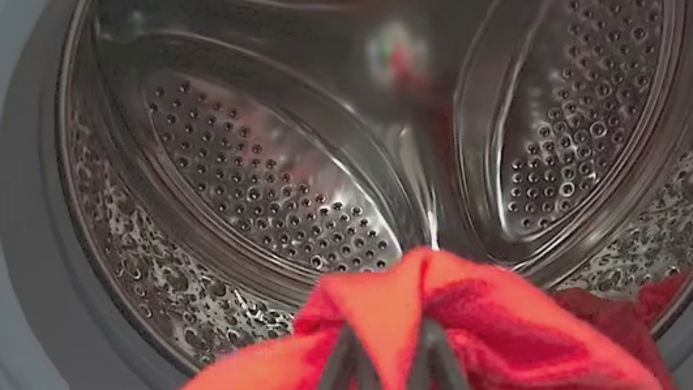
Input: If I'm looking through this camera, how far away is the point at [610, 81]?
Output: The point at [610, 81] sits about 19.9 inches away.
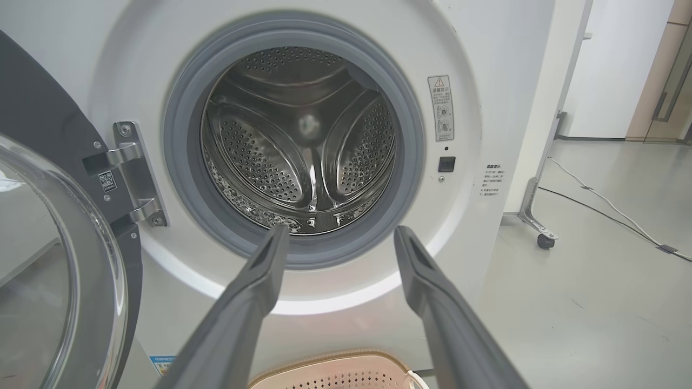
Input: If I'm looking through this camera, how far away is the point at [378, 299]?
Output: The point at [378, 299] sits about 16.0 inches away.
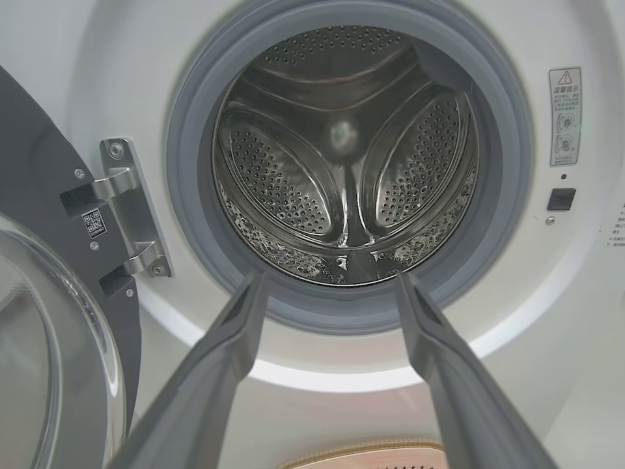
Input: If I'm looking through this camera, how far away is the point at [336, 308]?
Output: The point at [336, 308] sits about 13.1 inches away.
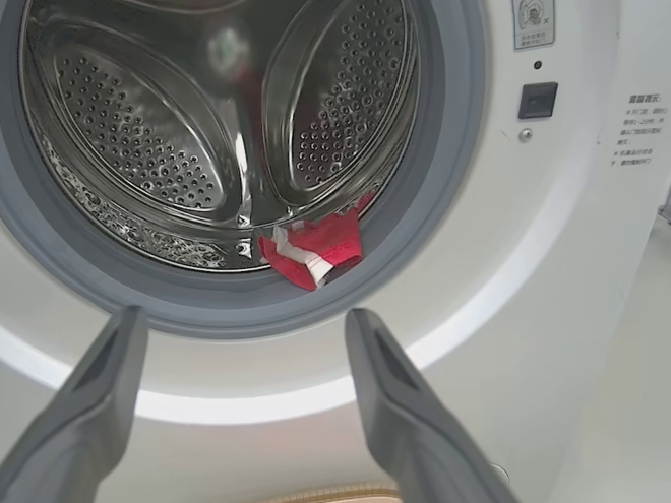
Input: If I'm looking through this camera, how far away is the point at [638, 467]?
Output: The point at [638, 467] sits about 26.4 inches away.
